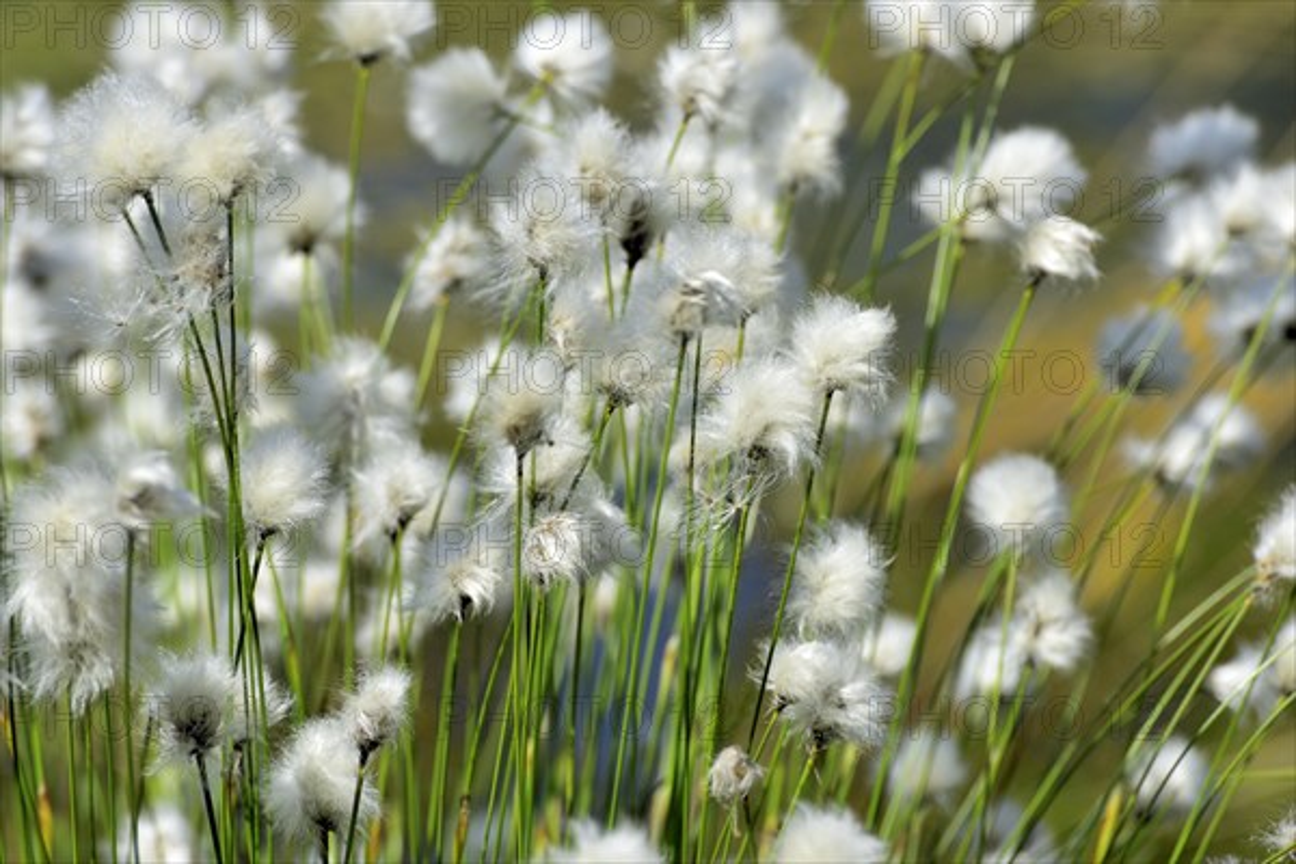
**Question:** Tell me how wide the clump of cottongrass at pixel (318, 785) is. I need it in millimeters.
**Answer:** Something like 32 millimeters.

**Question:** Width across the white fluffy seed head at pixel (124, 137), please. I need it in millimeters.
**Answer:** It measures about 34 millimeters.

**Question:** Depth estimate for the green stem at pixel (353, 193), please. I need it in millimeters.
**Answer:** 860 millimeters from the camera.

